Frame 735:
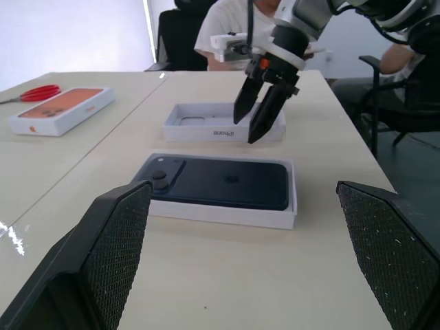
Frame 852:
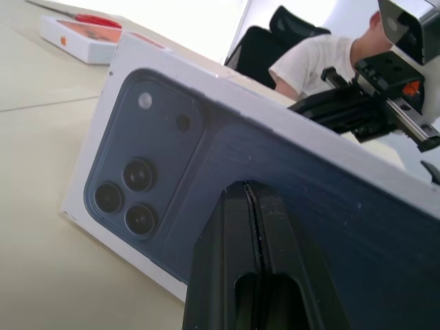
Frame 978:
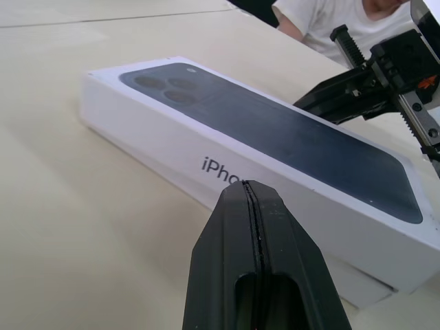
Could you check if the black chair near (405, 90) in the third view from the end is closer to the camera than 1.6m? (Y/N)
Y
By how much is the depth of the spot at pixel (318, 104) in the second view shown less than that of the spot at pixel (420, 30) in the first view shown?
0.106m
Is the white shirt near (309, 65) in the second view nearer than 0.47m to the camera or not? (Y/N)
N
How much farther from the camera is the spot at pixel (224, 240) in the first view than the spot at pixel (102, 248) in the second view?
0.109m
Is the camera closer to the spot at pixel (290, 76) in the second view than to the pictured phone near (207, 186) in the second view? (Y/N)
N
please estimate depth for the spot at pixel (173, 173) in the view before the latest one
~0.115m
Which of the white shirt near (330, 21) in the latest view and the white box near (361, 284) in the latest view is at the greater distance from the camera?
The white shirt
